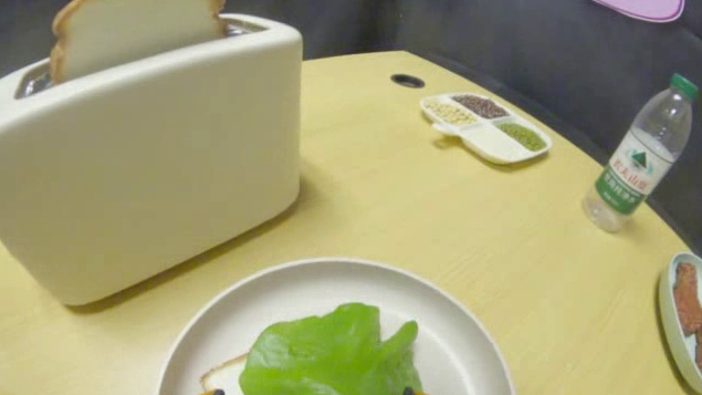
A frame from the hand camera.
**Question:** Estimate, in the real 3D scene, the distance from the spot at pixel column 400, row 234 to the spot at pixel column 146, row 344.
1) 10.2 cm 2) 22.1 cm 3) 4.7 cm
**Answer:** 2

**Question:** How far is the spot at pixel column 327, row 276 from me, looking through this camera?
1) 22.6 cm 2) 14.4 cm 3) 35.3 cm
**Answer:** 1

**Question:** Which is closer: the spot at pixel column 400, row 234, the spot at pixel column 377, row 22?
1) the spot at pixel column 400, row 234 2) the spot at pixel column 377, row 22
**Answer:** 1

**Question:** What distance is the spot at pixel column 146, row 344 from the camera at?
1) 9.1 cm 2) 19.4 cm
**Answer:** 2

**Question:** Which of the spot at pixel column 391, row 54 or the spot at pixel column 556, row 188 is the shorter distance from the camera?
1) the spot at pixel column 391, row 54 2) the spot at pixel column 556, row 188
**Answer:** 2

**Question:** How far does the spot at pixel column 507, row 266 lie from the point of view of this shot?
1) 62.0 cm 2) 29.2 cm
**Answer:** 2

